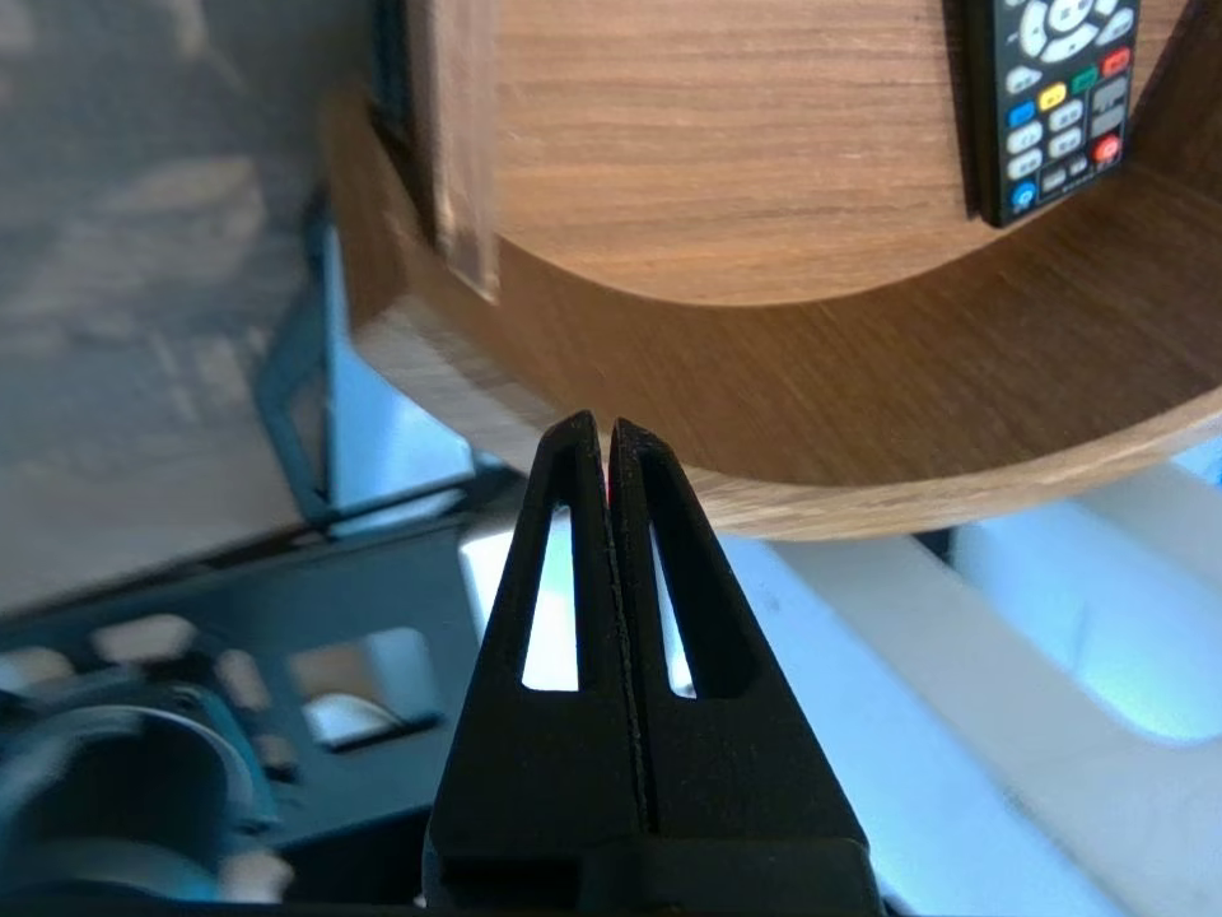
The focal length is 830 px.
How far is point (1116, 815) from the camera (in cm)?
19.2
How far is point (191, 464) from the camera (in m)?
0.88
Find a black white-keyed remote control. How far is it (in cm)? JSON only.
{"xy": [1052, 46], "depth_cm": 25.3}
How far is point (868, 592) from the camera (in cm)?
25.8
